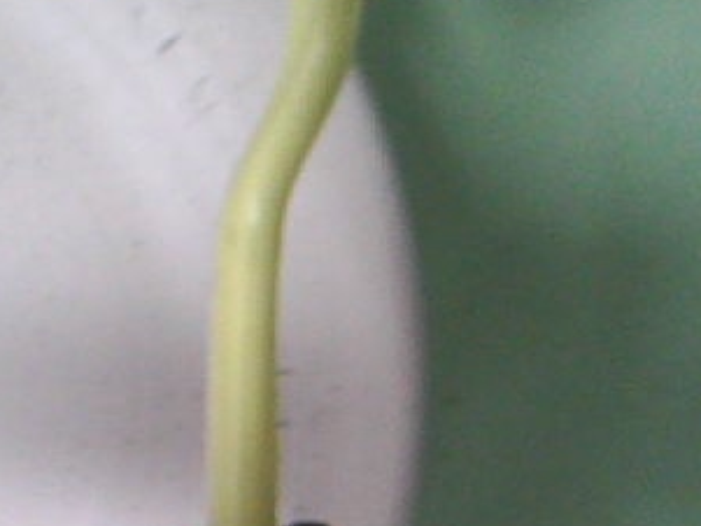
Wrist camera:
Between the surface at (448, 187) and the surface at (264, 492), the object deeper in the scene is the surface at (448, 187).
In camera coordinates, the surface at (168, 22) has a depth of 6.3 inches.
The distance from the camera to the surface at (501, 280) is 6.9 inches.
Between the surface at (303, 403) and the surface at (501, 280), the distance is 1.5 inches.
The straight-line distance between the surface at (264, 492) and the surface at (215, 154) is 2.7 inches.
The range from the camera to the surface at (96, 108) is 6.6 inches.
